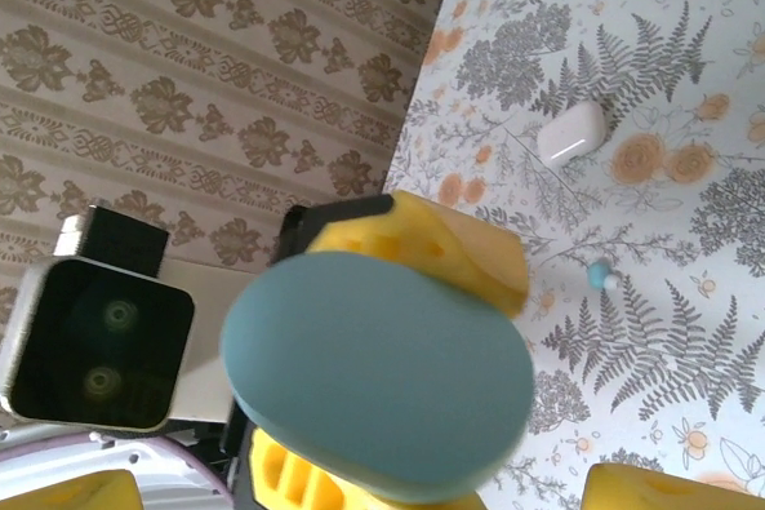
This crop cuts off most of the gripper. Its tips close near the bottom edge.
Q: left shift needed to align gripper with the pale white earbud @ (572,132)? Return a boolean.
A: false
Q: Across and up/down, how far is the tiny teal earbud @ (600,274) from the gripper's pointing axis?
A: right: 191 millimetres; down: 76 millimetres
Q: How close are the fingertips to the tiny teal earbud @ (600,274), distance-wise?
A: around 354 millimetres
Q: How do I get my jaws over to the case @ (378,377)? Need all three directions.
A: right: 3 millimetres; up: 25 millimetres; forward: 0 millimetres
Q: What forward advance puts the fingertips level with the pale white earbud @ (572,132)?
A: around 368 millimetres
